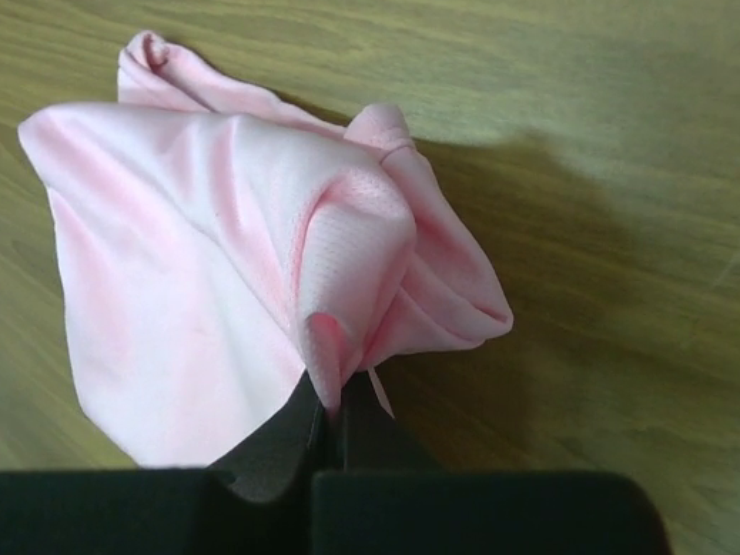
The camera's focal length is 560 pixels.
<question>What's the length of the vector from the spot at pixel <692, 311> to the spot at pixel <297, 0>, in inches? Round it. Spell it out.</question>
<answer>seven inches</answer>
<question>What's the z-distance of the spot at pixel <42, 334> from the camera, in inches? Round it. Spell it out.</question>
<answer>fifteen inches</answer>
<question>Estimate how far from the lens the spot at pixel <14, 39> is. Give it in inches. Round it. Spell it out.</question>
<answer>fourteen inches</answer>
